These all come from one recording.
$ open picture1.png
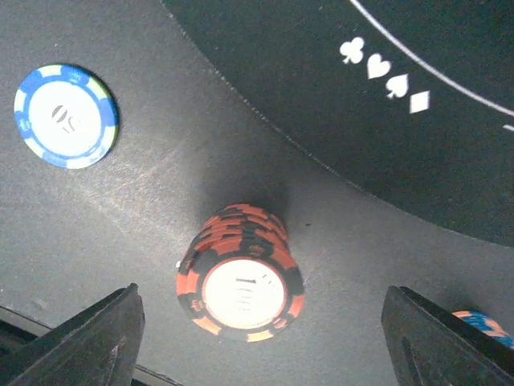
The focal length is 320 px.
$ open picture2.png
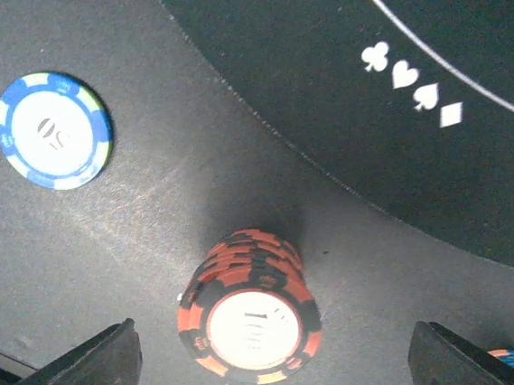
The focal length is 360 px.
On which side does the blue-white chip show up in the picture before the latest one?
left
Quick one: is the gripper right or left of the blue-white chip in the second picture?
right
